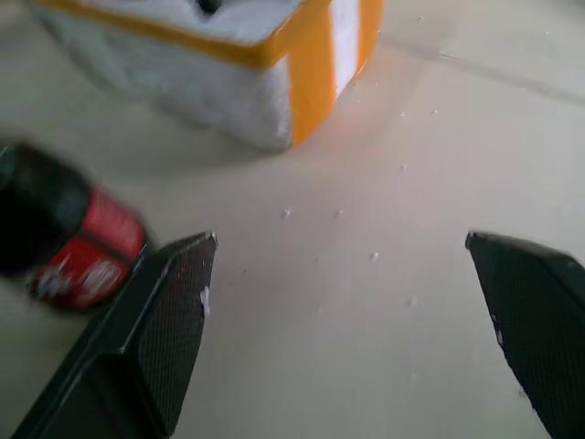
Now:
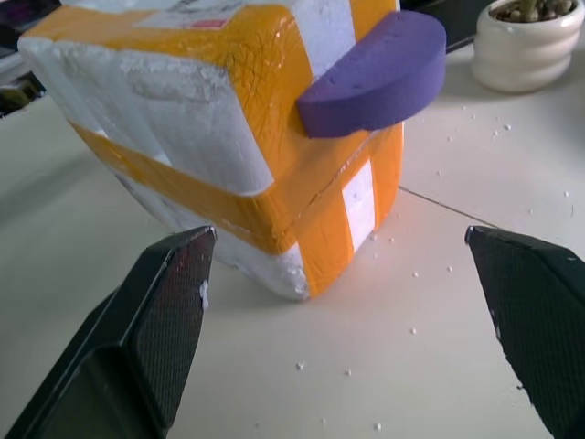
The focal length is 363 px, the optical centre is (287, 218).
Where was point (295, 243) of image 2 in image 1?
[284, 56]
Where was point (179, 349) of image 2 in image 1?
on the gripper
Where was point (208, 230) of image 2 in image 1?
on the gripper
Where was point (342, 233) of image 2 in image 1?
[328, 65]
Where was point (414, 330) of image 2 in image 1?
[403, 169]
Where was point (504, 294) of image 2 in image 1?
on the gripper
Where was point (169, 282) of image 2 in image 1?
on the gripper
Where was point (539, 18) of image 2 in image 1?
out of view
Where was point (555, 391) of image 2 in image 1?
on the gripper
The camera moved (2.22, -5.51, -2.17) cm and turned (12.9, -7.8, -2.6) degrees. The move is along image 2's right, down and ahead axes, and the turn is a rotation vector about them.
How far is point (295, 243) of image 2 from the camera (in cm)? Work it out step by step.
Same point in image 1: (284, 56)
Lens distortion: small
Without the rotation = (284, 56) rotated by (-12.9, 7.8, 2.6) degrees = (337, 147)
Parallax in y = 147 − 243 = -96 px
Pixels from centre = 147 − 218 = -71 px
Depth = (focal length × move down − pixels from centre × move ahead) / parallax = (363 × (-5.51) − (-71) × (-2.17)) / (-96) = (-2000.13 − 154.07) / (-96) = -2154.2 / (-96) = 22.4 cm
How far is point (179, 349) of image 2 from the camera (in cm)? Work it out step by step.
Same point in image 1: it moves with the camera, so can't triangulate
Depth by eye ≈ 7.4 cm
